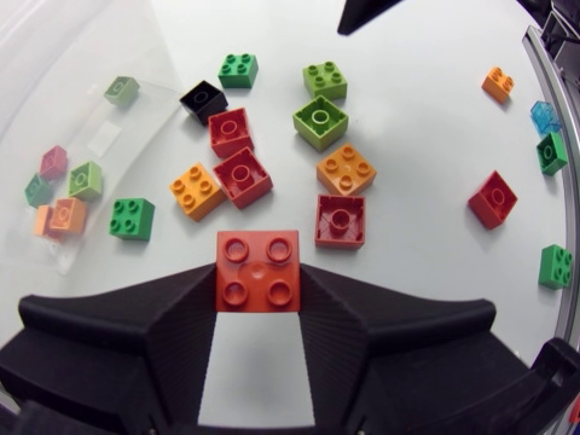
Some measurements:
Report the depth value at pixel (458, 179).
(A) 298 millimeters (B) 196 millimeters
B
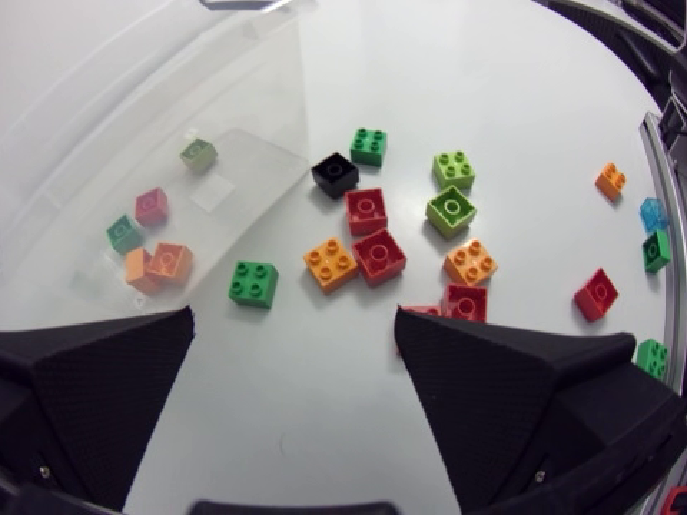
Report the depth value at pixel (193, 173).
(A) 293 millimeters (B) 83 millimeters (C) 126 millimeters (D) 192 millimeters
D
